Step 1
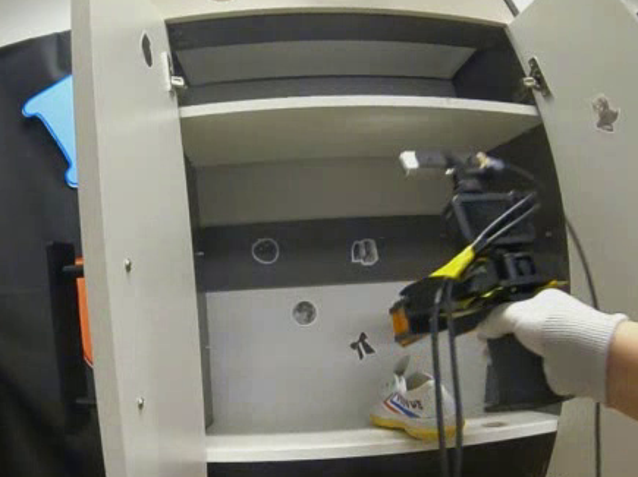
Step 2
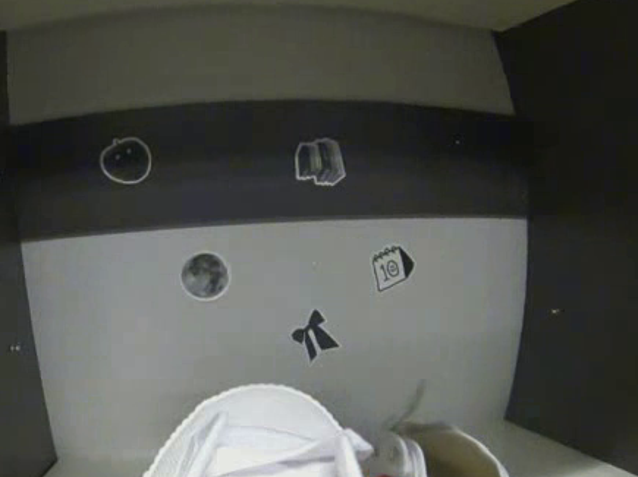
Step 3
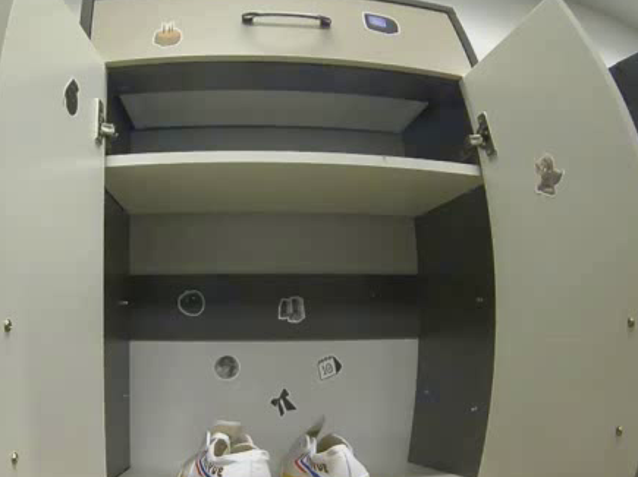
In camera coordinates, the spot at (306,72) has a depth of 59 cm.
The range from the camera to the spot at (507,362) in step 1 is 68 cm.
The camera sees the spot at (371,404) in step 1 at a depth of 72 cm.
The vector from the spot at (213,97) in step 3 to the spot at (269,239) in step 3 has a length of 26 cm.
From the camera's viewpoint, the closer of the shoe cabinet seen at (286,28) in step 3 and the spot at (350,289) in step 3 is the shoe cabinet seen at (286,28) in step 3.
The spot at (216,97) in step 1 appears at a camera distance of 73 cm.
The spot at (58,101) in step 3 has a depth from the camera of 32 cm.
